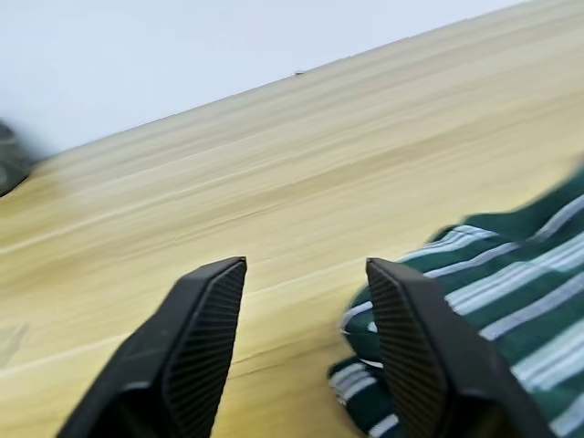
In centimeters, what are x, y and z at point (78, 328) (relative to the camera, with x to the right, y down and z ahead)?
(-15.0, 6.3, 19.0)

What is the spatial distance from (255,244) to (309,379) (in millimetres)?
112

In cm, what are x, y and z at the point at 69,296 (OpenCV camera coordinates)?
(-18.2, 4.8, 22.1)

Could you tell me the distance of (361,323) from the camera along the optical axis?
0.451 feet

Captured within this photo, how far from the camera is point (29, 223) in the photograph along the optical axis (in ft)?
1.22

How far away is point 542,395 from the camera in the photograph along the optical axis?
0.335ft

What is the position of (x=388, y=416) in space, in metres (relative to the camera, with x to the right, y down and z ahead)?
(0.035, 0.070, 0.107)

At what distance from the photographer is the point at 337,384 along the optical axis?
0.12 m

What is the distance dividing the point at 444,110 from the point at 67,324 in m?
0.41

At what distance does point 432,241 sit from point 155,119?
693mm

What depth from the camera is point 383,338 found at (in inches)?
3.27

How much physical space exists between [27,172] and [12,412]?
2.042ft

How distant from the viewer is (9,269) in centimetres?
28.1

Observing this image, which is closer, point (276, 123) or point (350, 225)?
point (350, 225)

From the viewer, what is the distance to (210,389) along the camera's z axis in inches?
2.73

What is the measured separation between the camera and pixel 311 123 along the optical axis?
0.40 meters

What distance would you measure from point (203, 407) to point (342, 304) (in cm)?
10.1

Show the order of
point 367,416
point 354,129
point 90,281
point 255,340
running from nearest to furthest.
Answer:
point 367,416
point 255,340
point 90,281
point 354,129

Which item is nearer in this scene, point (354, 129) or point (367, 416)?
point (367, 416)

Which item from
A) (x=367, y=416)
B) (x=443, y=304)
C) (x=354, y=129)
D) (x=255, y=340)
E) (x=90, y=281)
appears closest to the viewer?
(x=443, y=304)

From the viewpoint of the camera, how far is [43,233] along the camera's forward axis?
0.34 m

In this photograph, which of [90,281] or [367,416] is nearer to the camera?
[367,416]

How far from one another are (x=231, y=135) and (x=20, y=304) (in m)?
0.34
